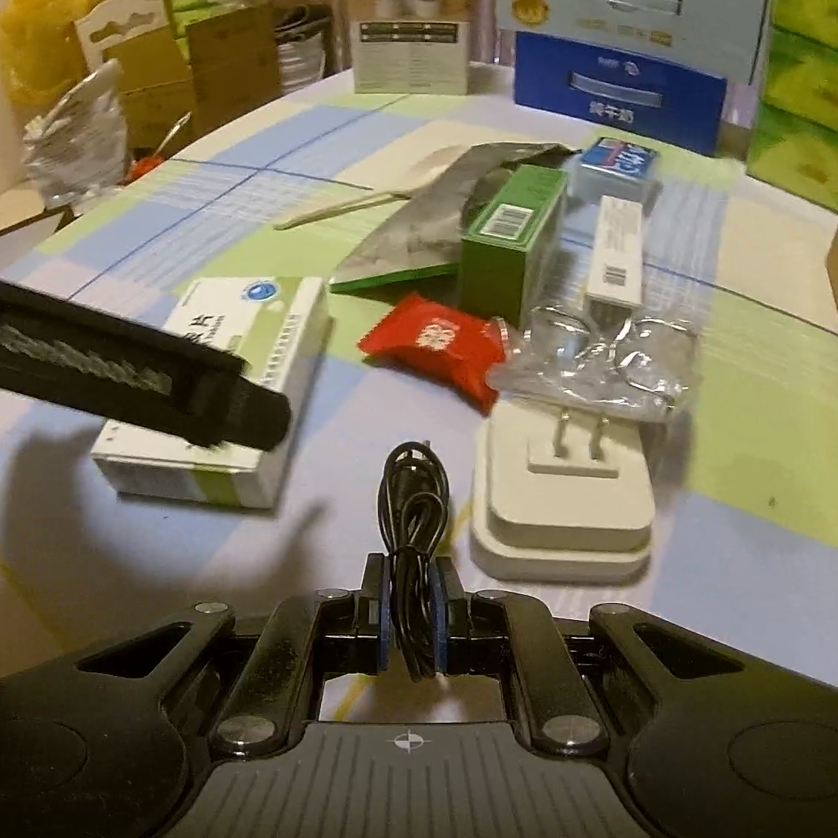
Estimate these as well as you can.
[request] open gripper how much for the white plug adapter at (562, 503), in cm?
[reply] 6.2 centimetres, roughly.
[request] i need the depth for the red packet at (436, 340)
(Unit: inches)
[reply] That's 9.2 inches.
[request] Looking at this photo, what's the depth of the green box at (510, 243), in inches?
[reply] Estimated at 8.8 inches.
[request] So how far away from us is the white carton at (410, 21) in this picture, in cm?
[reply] It's 47.4 centimetres away.
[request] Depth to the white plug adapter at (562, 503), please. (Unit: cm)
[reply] I'd say 16.8 centimetres.
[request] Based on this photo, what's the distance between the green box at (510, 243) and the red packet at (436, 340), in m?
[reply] Best guess: 0.052 metres.
